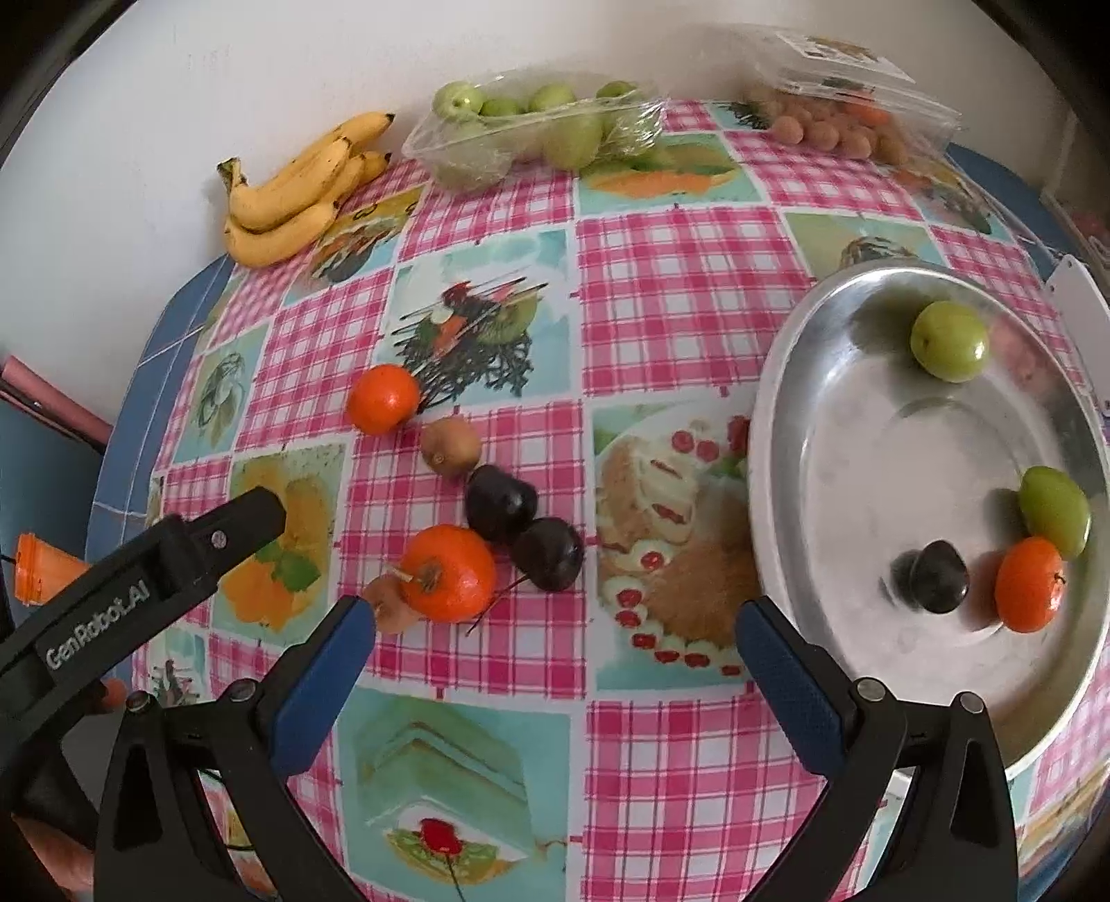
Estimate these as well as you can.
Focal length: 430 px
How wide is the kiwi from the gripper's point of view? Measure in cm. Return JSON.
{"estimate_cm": 2.5}
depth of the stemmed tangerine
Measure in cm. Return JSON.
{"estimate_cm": 14.1}
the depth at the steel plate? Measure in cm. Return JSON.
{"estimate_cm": 14.9}
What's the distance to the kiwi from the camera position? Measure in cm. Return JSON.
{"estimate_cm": 16.7}
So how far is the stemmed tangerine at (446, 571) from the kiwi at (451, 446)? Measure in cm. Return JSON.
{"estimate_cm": 5.2}
